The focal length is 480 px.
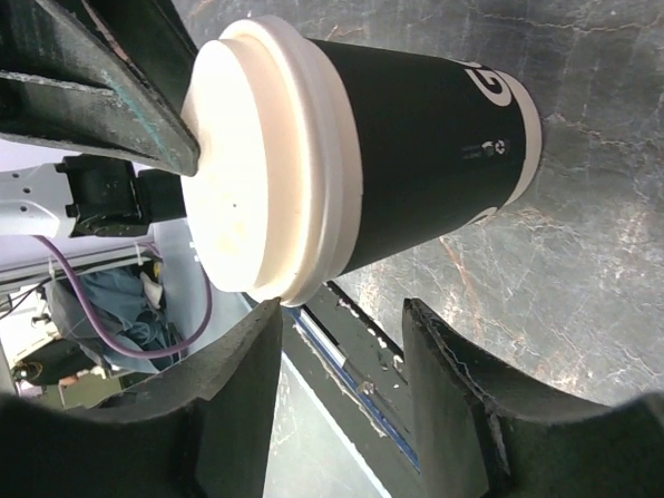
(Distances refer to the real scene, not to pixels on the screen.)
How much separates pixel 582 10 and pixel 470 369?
0.468 ft

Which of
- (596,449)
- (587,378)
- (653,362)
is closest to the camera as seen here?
(596,449)

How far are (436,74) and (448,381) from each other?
0.11 m

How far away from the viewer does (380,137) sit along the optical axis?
13.5cm

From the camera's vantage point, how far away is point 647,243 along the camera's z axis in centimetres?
16.1

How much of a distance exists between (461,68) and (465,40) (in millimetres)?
49

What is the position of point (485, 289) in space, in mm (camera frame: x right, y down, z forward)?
(74, 19, 229)

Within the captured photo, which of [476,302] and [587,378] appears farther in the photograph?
[476,302]

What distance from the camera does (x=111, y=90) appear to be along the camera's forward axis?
0.542 ft

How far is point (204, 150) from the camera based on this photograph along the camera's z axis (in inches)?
6.56

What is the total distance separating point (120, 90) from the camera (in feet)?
0.54

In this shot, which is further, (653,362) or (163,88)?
(163,88)

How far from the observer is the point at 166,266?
87.4 centimetres

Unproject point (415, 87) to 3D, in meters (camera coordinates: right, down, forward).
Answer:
(0.026, -0.050, 0.150)

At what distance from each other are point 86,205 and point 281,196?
0.44 metres

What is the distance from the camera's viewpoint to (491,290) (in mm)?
226

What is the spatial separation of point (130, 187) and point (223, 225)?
41.6cm

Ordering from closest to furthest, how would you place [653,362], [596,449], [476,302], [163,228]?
[596,449] < [653,362] < [476,302] < [163,228]

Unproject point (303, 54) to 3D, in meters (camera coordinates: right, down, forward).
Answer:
(-0.007, -0.051, 0.127)

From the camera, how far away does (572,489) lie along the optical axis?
0.142 feet

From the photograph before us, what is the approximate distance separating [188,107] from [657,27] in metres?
0.15

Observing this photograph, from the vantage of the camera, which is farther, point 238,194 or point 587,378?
point 587,378

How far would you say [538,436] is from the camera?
43 millimetres
